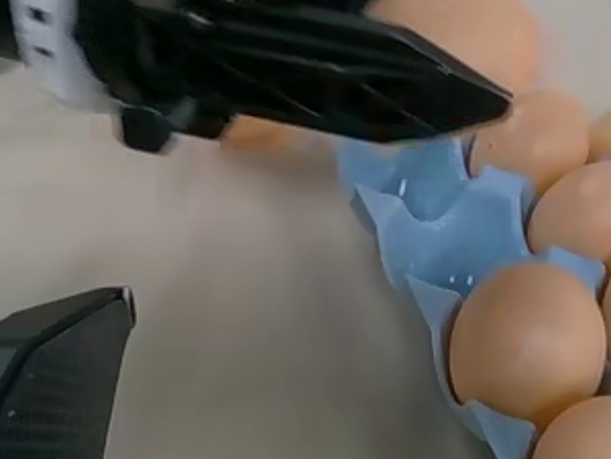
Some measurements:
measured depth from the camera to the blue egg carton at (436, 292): 9 in
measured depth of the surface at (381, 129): 8 in
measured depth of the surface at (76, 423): 3 in
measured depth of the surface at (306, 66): 7 in
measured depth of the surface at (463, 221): 10 in
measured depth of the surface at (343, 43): 7 in
